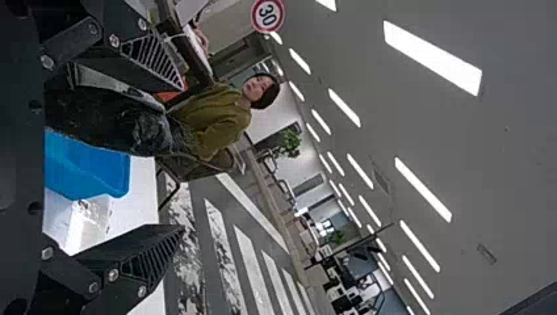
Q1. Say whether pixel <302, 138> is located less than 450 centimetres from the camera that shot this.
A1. no

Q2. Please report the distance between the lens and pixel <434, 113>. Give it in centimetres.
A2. 324.6 centimetres

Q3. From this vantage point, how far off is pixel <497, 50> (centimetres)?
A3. 211.6 centimetres

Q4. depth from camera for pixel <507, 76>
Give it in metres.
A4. 2.140 metres

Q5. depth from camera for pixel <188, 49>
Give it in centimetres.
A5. 132.4 centimetres

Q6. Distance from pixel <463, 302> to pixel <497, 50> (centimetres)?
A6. 506.5 centimetres

